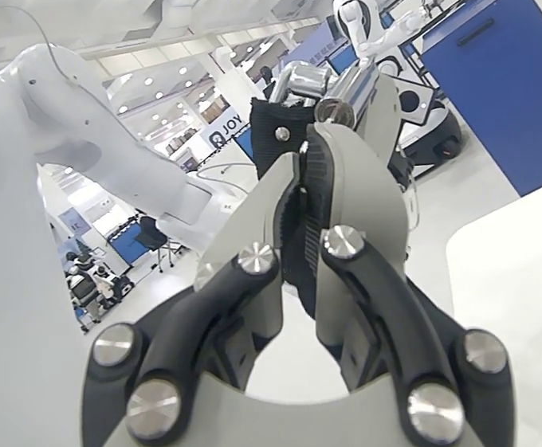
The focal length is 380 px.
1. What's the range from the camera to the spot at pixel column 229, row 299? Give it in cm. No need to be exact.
I'd say 8 centimeters.
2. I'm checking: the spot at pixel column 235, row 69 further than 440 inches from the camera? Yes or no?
no
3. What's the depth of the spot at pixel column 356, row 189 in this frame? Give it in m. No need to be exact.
The spot at pixel column 356, row 189 sits about 0.10 meters away.
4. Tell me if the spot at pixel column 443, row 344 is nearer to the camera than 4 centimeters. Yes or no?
no
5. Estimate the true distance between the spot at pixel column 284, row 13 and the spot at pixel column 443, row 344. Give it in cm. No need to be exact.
The distance is about 663 centimeters.
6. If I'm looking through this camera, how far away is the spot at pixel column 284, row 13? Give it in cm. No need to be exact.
It's roughly 573 centimeters from the lens.
